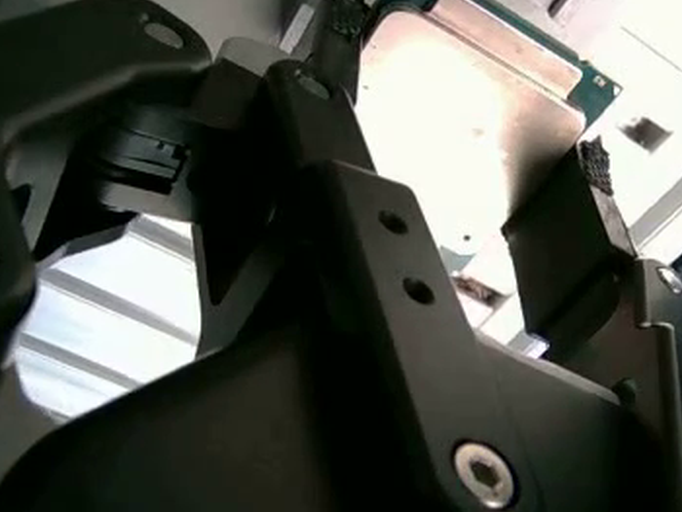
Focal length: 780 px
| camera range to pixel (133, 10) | 11cm |
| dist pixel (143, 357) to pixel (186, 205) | 21cm |
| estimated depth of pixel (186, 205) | 12cm |
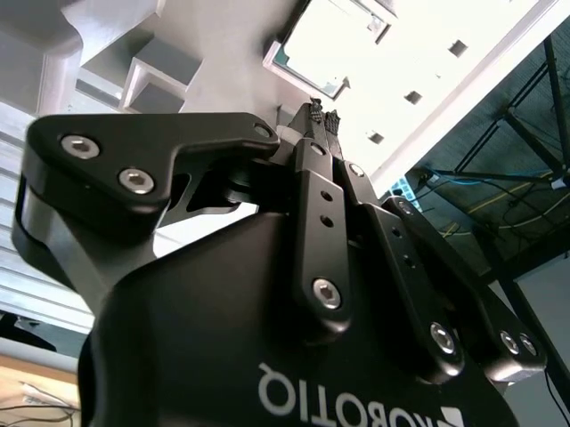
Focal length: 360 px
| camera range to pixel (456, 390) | 8cm |
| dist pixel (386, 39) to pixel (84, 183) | 20cm |
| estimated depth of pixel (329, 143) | 15cm |
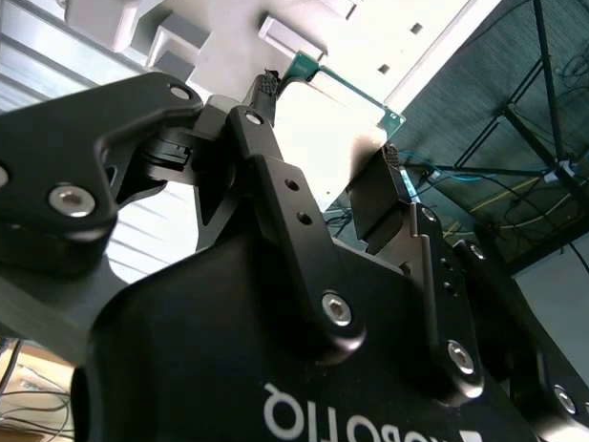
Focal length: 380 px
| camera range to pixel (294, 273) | 7cm |
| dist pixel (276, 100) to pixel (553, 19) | 129cm |
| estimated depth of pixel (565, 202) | 145cm |
